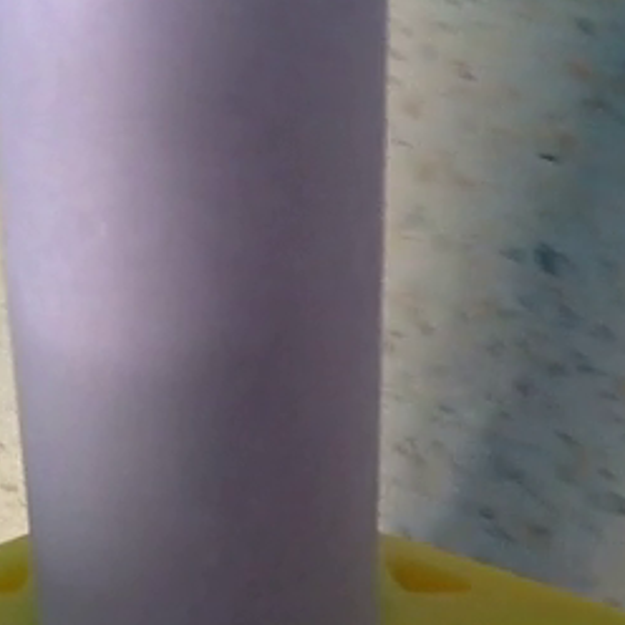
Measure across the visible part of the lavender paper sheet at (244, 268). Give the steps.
Physical size ≈ 2.2 cm
Edges: (6, 268), (381, 268)
Apparent size = 381 − 6 = 375 px
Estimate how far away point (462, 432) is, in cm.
17.1
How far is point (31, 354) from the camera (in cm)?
5.9
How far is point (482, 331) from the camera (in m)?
0.167
